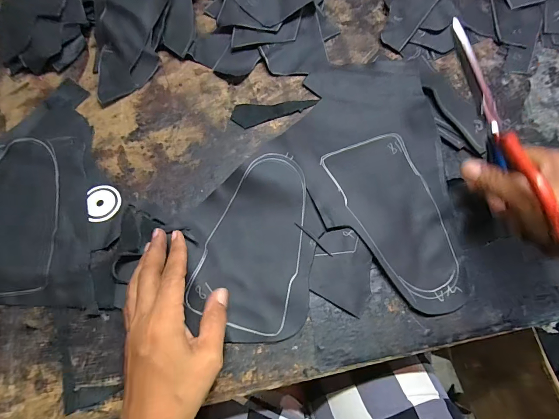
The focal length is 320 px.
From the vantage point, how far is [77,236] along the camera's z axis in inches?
12.31

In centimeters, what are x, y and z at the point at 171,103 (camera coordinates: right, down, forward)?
(-12.6, -12.3, 37.3)

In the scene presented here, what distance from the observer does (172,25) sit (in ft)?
1.268

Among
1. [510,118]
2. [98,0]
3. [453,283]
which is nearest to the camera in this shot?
[453,283]

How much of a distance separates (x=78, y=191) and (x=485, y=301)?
16.21 inches

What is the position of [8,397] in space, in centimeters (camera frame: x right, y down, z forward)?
(-22.7, 15.8, 26.9)

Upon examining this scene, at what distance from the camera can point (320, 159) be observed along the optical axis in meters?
0.329

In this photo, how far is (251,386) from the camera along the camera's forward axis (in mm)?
271

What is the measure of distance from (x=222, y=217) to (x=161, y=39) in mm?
240

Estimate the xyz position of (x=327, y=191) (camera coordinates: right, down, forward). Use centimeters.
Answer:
(4.7, -1.8, 31.4)

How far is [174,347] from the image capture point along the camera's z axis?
225mm

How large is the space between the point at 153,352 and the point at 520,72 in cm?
48.3

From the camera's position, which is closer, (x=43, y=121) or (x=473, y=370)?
(x=43, y=121)

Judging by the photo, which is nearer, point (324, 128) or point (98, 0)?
point (324, 128)

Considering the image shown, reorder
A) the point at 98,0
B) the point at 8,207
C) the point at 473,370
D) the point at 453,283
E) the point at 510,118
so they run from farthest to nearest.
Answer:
the point at 473,370
the point at 98,0
the point at 510,118
the point at 8,207
the point at 453,283

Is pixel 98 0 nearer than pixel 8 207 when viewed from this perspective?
No

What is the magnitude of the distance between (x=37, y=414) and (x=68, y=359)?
44mm

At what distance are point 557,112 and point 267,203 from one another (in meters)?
0.345

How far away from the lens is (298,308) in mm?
289

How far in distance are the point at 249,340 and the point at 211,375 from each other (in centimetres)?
5.2

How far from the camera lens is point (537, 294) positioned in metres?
0.295

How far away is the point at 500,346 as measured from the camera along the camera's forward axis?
17.31 inches

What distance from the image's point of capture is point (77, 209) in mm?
323
